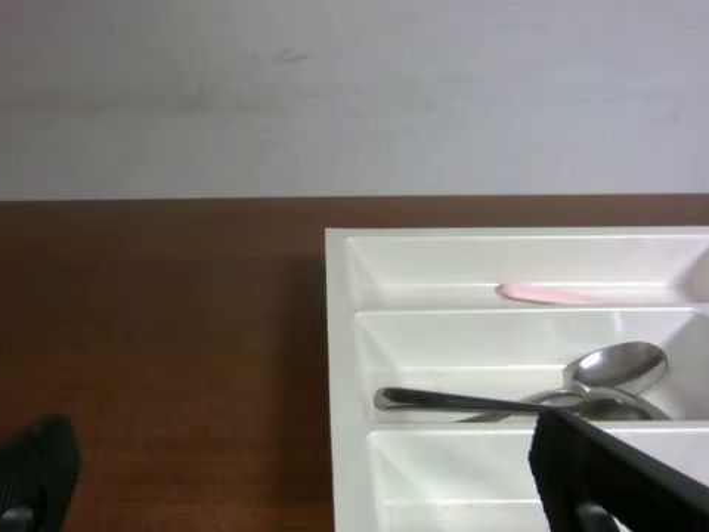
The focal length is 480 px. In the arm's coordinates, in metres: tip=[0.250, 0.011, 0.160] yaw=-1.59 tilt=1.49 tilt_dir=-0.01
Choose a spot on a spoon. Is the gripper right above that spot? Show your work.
Spoon: at (627, 367)
Going straight down, the gripper lands: below the image
Gap right in the image ≈ 0.220 m
Gap up in the image ≈ 0.188 m
Image right, in the arm's axes = (cos(yaw), sin(yaw)) = (cos(-1.59), sin(-1.59)) = (-0.019, -1.000)
Image up, in the arm's axes = (-sin(yaw), cos(yaw)) = (1.000, -0.019)
Move = gap right · image right + gap up · image up = 0.220 · (-0.019, -1.000) + 0.188 · (1.000, -0.019) = (0.184, -0.224) m
Goal = tip + move = (0.250, 0.011) + (0.184, -0.224) = (0.434, -0.213) m
Distance to move = √(0.184² + (-0.224)²) = 0.290 m
Lined up (within 0.02 m)? 0.290 ≥ 0.02, so no
